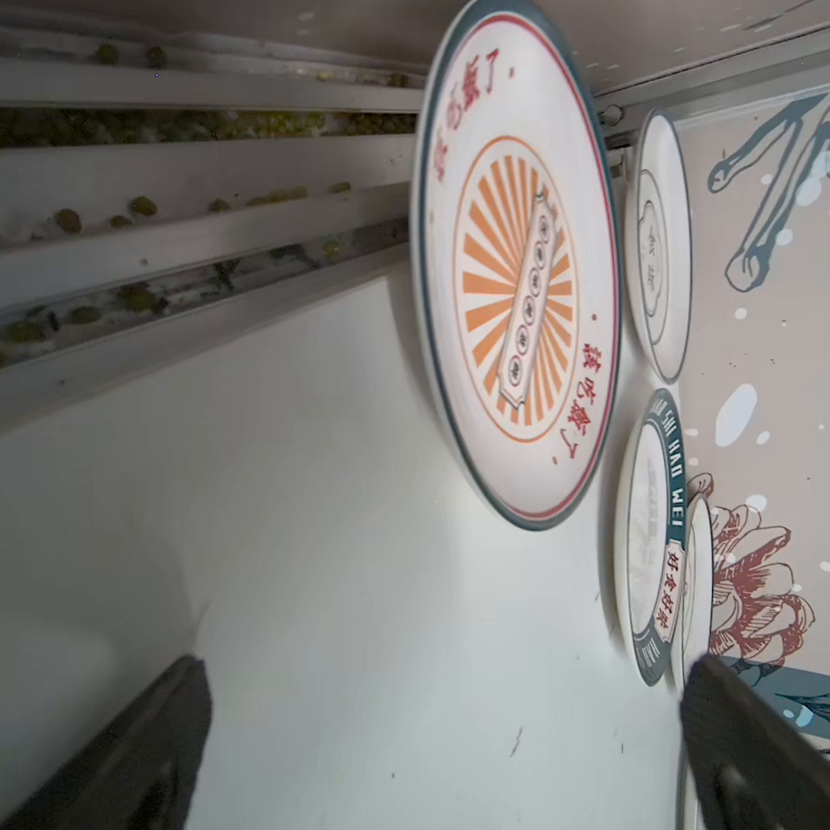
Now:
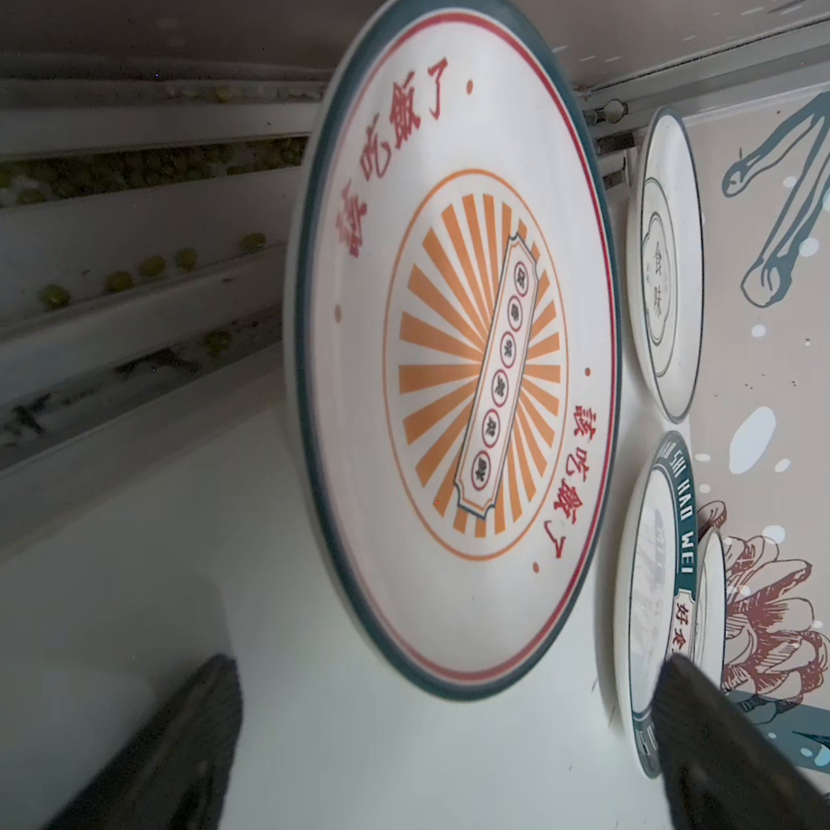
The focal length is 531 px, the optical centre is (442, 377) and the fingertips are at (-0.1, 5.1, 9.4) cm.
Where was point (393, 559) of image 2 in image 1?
[462, 404]
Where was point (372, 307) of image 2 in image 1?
[448, 222]
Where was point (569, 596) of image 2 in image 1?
[579, 490]
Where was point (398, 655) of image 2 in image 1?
[468, 463]
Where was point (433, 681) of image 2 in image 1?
[488, 493]
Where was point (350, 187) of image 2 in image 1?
[440, 130]
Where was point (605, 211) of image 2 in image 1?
[609, 186]
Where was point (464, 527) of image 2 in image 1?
[504, 411]
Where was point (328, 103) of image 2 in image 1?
[434, 67]
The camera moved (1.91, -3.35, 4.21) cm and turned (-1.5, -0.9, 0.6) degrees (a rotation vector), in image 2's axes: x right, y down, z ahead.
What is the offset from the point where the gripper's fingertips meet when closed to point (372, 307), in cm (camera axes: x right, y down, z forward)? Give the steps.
In image 1: (448, 222)
Lens distortion: small, but non-square pixels can throw off triangulation
Estimated depth: about 11.9 cm
Right of the camera = (x - centre x) * depth / focal length = (372 - 442) * 11.9 / 531 = -1.6 cm
Down from the camera = (y - centre y) * depth / focal length = (307 - 377) * 11.9 / 531 = -1.6 cm
From the fingertips = (right, down, depth) - fingertips = (-1.6, -1.6, 11.9) - (-0.1, 5.1, 9.4) = (-1.5, -6.7, 2.5) cm
Between the fingers? no
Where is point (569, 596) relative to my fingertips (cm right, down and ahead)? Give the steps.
In image 1: (579, 490)
Lens distortion: small
Without the rotation = (579, 490) rotated by (1.5, 0.9, -0.6) degrees = (588, 475)
Shift in y = 475 - 596 = -121 px
Pixels from centre = 475 - 377 = 98 px
Depth = (focal length * move down - pixels from centre * move ahead) / shift = (531 * (-3.35) - 98 * 4.21) / (-121) = (-1778.85 - 412.58) / (-121) = -2191.43 / (-121) = 18.1 cm
Right of the camera: about 4.3 cm
Down from the camera: about 7.0 cm
From the fingertips = (right, down, depth) - fingertips = (4.3, 7.0, 18.1) - (-0.1, 5.1, 9.4) = (4.4, 1.9, 8.7) cm
Between the fingers? no
